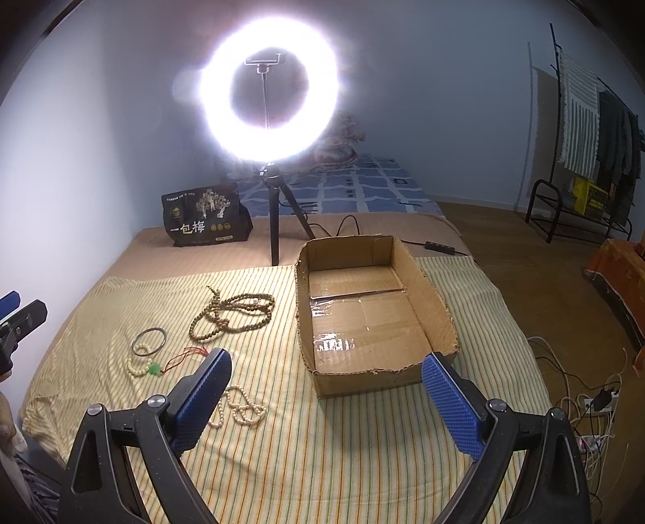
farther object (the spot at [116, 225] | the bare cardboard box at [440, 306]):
The spot at [116, 225].
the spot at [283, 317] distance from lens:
37.6 centimetres.
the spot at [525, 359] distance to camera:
26.9 centimetres.
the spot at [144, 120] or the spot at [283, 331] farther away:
The spot at [144, 120].
